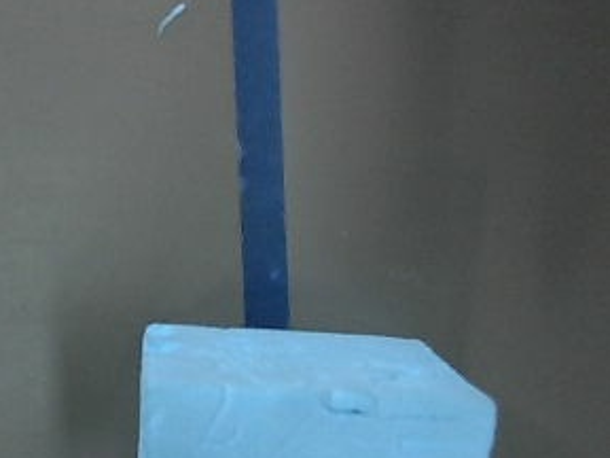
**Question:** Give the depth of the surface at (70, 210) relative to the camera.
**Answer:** 19.9cm

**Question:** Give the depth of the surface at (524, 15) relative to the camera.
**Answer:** 20.7cm

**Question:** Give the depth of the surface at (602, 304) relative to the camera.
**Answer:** 21.5cm

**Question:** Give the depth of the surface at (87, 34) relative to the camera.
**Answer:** 19.6cm

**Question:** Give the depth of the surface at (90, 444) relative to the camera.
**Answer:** 20.5cm

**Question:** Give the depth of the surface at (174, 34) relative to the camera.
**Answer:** 19.9cm

